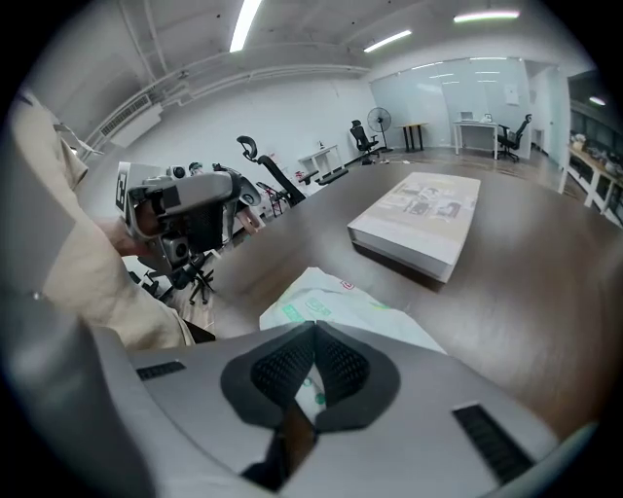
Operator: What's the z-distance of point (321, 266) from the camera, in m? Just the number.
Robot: 0.261
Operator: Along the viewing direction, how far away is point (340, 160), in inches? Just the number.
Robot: 135.8
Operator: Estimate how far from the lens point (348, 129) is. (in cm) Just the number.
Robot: 343.5
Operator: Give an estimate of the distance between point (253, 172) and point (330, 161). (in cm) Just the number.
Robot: 199.1
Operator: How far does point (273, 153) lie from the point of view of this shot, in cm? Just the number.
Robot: 280.3
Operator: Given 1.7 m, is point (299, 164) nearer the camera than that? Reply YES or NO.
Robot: NO
